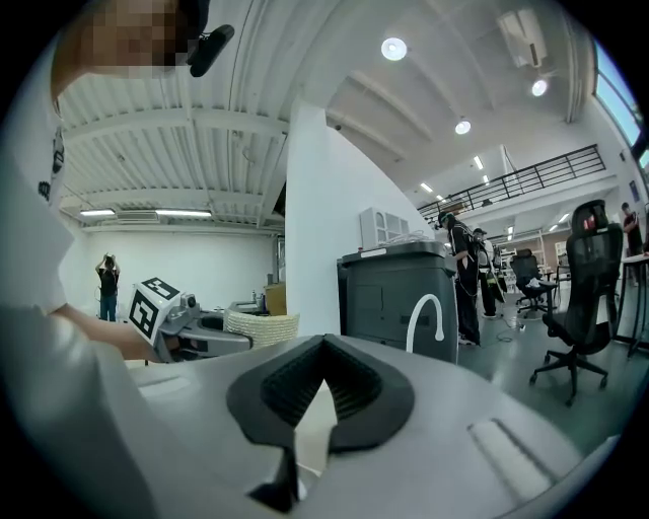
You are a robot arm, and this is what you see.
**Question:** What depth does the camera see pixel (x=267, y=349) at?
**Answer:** ~75 millimetres

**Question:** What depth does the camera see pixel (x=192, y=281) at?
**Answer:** ~2991 millimetres

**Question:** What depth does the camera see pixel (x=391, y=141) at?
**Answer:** ~4152 millimetres

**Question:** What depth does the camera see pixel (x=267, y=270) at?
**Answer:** ~3790 millimetres

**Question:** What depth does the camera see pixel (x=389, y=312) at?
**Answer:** ~621 millimetres

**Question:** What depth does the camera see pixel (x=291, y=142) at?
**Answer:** ~921 millimetres

